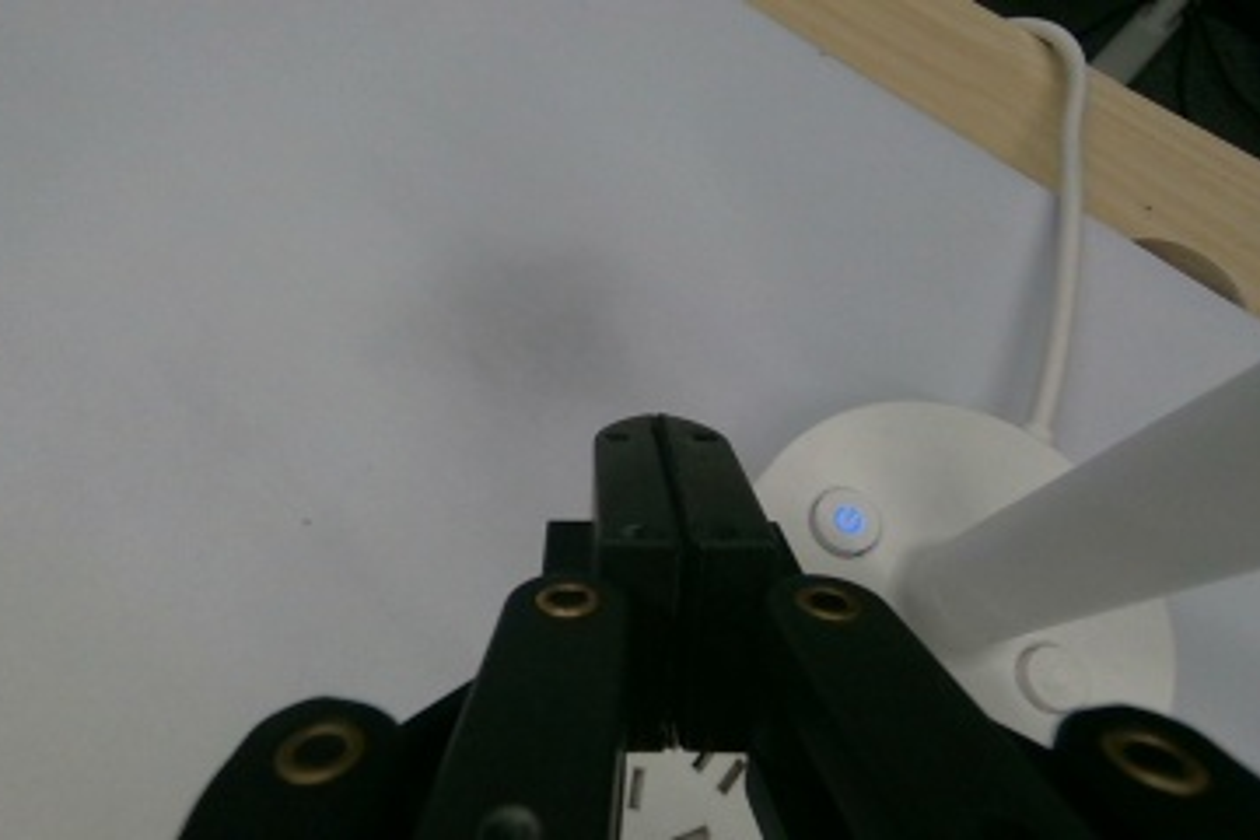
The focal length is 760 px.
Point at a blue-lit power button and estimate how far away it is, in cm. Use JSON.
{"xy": [841, 516], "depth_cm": 17.6}
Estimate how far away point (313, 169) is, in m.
0.257
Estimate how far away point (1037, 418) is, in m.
0.203
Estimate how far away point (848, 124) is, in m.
0.268
